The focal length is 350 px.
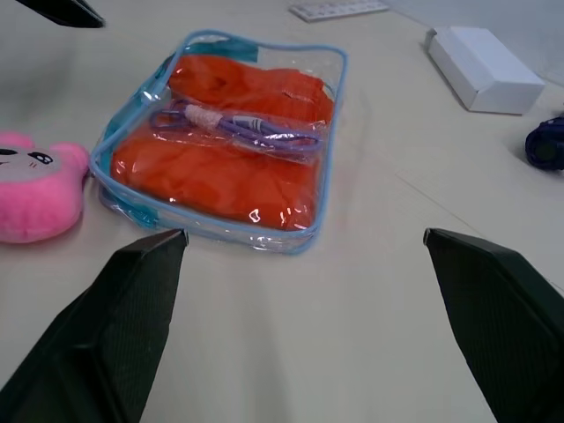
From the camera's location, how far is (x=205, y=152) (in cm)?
29.3

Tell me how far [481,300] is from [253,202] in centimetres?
20.5

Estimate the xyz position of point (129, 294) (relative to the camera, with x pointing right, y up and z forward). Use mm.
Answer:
(-27, -16, 64)

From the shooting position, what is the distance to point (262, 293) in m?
0.236

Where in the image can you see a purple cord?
(238, 130)

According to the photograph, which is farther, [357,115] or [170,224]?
[357,115]

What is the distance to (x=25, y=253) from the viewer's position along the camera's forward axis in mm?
231

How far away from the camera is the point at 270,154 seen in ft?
0.991

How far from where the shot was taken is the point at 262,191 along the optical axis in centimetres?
27.4

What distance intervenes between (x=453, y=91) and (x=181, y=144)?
1.304 feet

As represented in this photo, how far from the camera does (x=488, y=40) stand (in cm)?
51.3

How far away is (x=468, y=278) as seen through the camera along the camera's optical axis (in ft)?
0.259

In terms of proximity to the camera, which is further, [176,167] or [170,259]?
[176,167]

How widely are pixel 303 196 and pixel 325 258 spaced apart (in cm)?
5.4

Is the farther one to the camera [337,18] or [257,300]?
[337,18]

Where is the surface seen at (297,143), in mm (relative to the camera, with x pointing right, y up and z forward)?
(17, 59, 312)

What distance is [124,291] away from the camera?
0.063 metres

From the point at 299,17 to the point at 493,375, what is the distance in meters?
0.656
